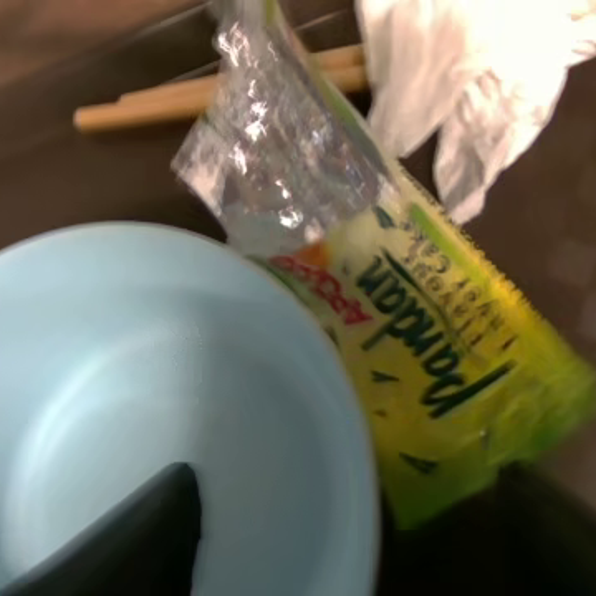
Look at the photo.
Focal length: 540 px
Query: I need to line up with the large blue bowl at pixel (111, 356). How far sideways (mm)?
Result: 68 mm to the left
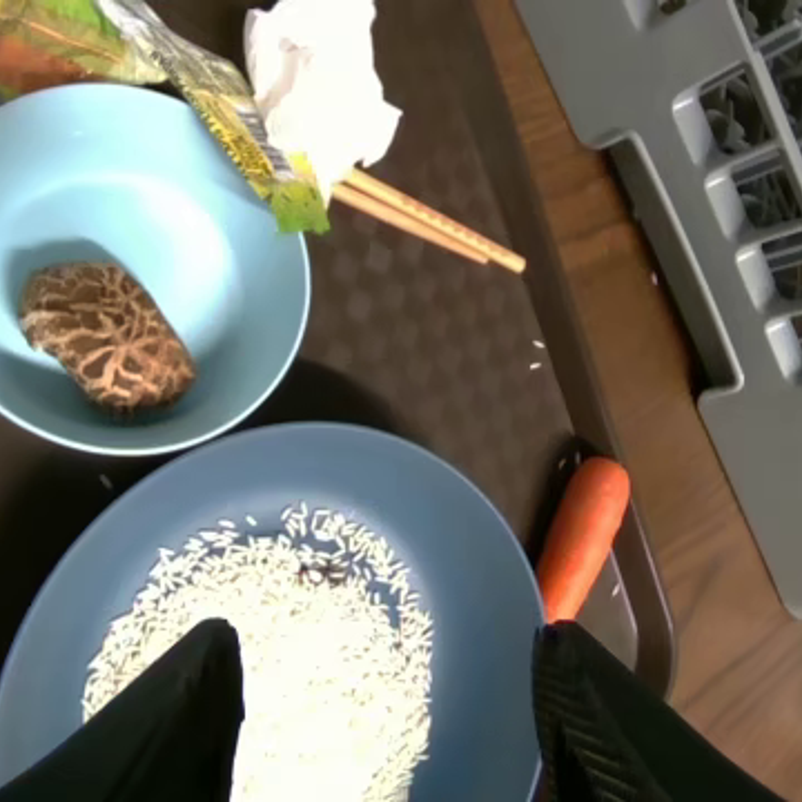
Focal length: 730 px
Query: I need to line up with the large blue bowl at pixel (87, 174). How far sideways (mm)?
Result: 107 mm to the left
